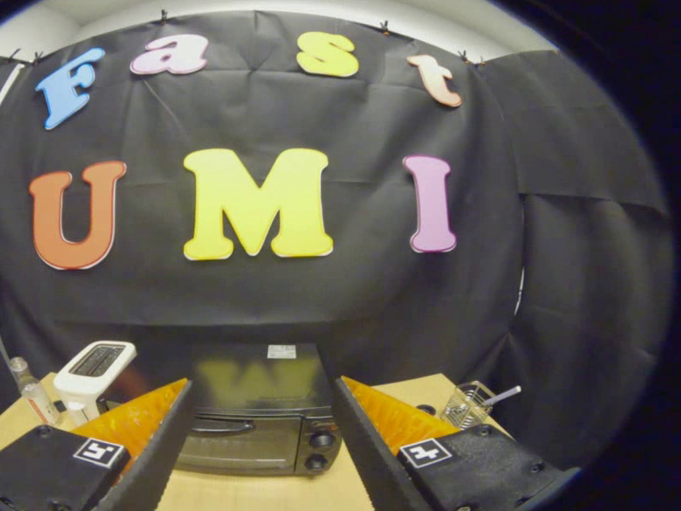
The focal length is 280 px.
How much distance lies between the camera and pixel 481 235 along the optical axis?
78.9cm

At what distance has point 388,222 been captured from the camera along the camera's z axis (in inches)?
27.56

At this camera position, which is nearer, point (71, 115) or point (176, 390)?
point (176, 390)

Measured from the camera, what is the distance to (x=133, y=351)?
411 millimetres

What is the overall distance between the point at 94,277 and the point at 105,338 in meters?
0.181

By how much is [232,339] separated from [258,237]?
0.933 ft

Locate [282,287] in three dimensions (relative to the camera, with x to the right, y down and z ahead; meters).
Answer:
(-0.135, 0.085, 0.632)

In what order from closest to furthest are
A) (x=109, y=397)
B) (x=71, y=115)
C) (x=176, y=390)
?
(x=176, y=390), (x=109, y=397), (x=71, y=115)

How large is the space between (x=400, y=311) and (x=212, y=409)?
56.0cm

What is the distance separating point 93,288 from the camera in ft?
1.511

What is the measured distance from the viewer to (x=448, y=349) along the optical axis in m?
0.781

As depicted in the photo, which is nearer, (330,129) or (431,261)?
(330,129)

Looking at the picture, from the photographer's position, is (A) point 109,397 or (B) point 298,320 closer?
(A) point 109,397

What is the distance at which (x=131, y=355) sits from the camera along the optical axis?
0.390 metres

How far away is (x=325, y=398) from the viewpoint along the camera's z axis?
1.045ft

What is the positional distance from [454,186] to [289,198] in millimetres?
483

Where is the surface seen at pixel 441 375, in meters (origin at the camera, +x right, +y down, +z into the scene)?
(0.307, 0.365, 0.668)

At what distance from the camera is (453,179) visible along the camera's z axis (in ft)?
2.443

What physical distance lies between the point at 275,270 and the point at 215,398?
38.6cm

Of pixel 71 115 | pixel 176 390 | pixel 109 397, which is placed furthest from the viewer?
pixel 71 115

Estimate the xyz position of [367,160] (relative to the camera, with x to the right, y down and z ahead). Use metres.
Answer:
(0.085, -0.286, 0.690)

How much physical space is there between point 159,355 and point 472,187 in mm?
943

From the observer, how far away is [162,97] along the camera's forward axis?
1.664ft
